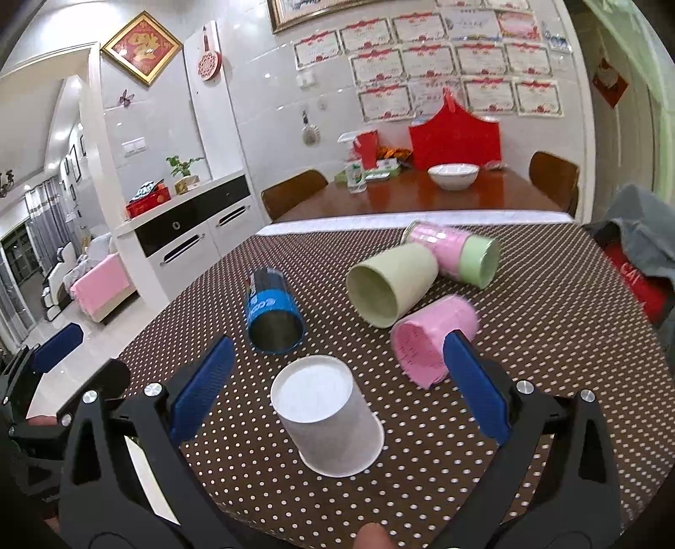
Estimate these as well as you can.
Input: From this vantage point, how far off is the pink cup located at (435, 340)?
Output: Approximately 197mm.
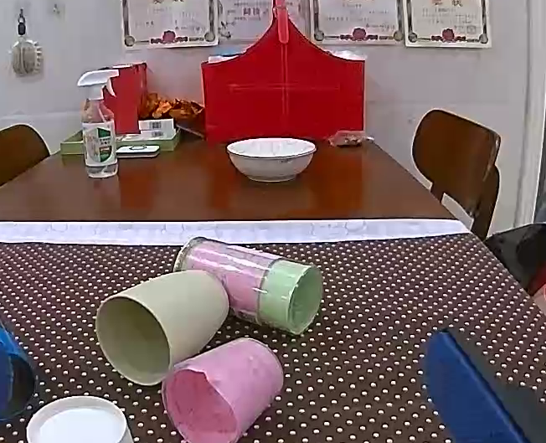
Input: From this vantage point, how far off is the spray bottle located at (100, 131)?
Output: Approximately 977mm.
